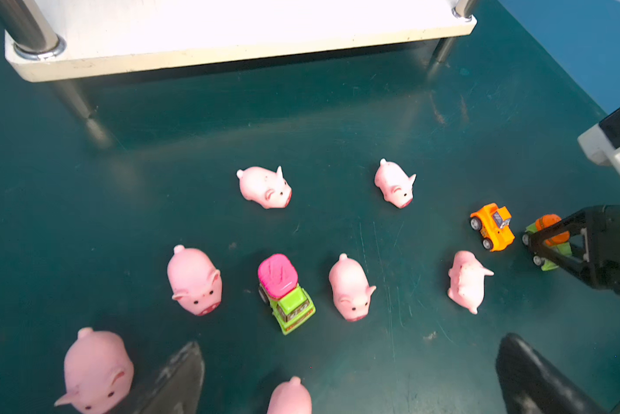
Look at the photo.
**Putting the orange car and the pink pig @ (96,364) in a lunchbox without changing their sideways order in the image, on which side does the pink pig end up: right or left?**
Left

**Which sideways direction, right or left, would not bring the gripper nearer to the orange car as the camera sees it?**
Left

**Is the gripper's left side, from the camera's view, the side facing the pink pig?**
Yes

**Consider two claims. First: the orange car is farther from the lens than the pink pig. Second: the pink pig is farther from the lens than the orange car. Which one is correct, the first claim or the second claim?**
The first claim

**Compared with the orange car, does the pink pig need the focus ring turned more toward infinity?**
No

